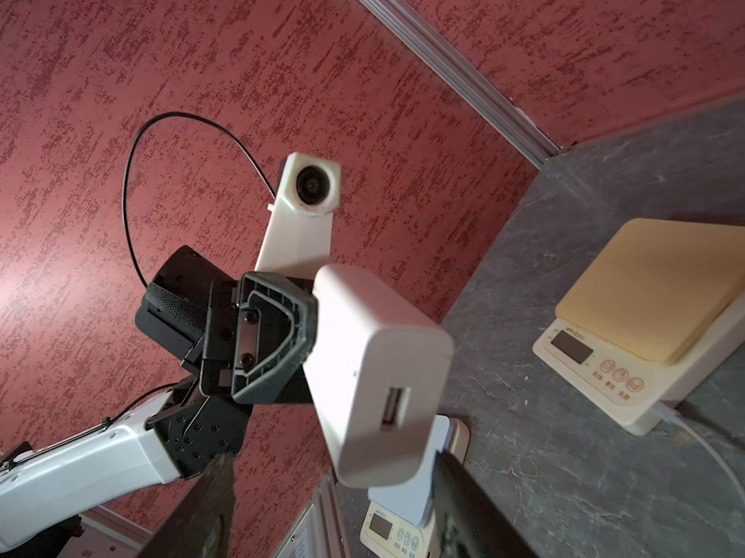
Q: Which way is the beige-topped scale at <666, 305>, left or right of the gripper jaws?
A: right
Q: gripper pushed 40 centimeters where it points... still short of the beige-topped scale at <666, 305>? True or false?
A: false
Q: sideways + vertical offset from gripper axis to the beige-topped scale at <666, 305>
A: 28.5 centimeters to the right, then 5.7 centimeters down
